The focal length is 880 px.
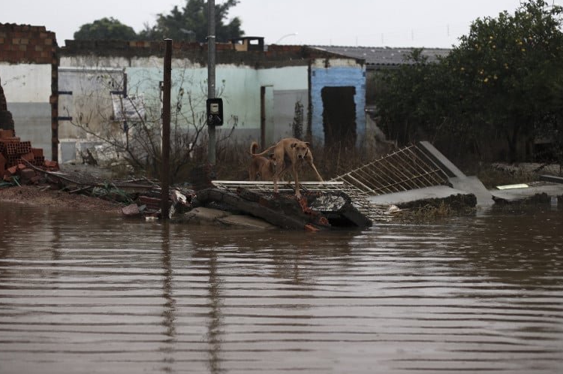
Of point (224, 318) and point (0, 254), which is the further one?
point (0, 254)

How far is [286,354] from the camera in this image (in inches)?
222

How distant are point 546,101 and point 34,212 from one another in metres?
13.6

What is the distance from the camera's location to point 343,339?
6028 mm

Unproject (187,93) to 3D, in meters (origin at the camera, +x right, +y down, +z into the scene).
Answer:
(-2.87, -2.85, 26.93)

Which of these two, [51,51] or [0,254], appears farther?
[51,51]

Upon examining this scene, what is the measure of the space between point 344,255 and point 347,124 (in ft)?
58.7

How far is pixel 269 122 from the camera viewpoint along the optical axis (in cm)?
2871

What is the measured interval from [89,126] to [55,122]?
1.06m

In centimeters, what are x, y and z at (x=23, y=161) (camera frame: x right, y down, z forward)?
(-550, -54, 1884)

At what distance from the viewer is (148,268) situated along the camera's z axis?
9010 mm

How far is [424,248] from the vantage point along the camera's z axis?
10719mm

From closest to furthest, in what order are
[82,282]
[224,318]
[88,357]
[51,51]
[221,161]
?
1. [88,357]
2. [224,318]
3. [82,282]
4. [221,161]
5. [51,51]

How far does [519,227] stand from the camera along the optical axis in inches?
525

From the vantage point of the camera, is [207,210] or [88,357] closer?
[88,357]

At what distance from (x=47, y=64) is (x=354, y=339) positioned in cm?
2076

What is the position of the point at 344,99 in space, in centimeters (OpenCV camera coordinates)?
(199, -274, 2769)

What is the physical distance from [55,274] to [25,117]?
1755 centimetres

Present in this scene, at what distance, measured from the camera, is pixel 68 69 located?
25.7 metres

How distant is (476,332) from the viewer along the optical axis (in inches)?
246

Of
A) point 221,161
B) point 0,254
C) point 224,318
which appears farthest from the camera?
point 221,161

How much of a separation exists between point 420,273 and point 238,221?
495 cm

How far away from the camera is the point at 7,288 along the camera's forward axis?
25.4ft
